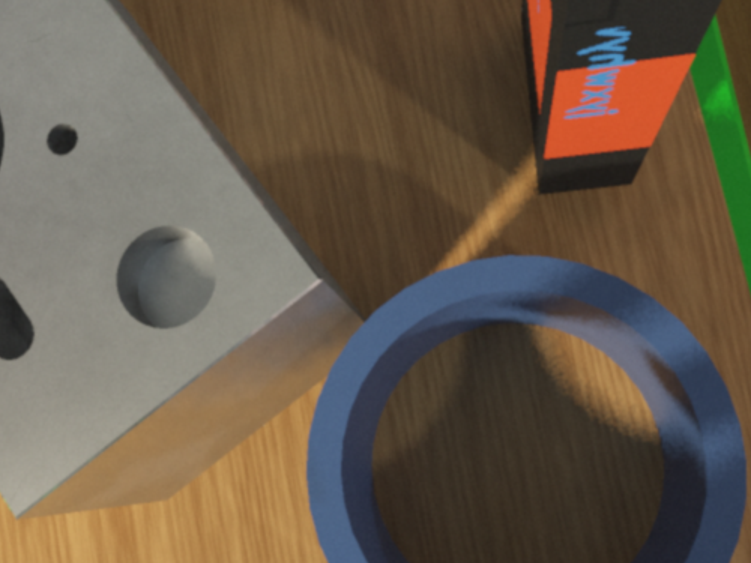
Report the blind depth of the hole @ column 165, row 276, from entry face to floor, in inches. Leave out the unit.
0.4
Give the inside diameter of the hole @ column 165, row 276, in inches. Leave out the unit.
0.8
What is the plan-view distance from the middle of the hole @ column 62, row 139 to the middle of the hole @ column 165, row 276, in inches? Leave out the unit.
1.4
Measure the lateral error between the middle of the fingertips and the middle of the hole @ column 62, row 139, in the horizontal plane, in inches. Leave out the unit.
4.2
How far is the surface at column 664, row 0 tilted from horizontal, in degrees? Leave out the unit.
90
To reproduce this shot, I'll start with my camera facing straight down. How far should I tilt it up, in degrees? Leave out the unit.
14
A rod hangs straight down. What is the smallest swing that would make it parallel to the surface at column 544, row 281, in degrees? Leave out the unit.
90
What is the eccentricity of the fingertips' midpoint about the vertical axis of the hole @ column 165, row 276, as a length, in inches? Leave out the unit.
2.8
